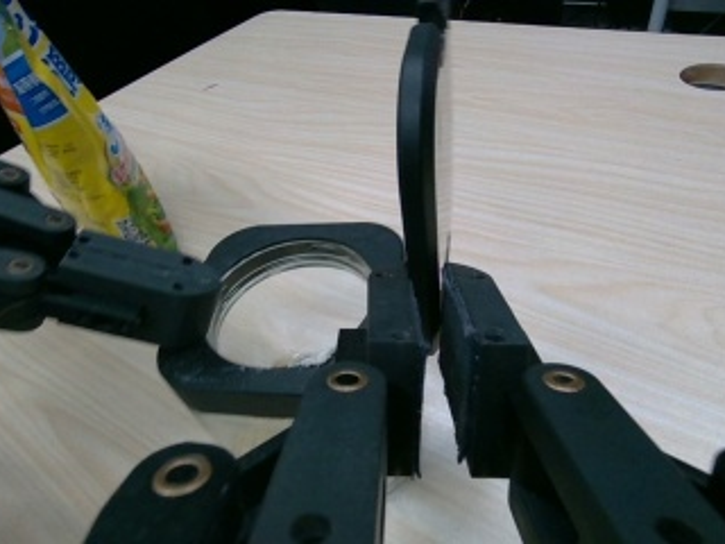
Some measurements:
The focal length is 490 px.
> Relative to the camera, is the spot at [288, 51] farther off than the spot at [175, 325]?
Yes.
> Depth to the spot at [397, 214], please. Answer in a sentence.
I'd say 31.6 cm.
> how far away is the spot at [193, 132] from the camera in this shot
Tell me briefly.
Somewhere near 44.1 cm.
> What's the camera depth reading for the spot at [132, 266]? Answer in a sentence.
The camera is 13.5 cm from the spot at [132, 266].
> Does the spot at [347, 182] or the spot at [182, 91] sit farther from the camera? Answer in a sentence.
The spot at [182, 91] is more distant.
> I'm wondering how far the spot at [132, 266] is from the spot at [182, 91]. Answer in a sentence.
It comes to 43.7 cm.
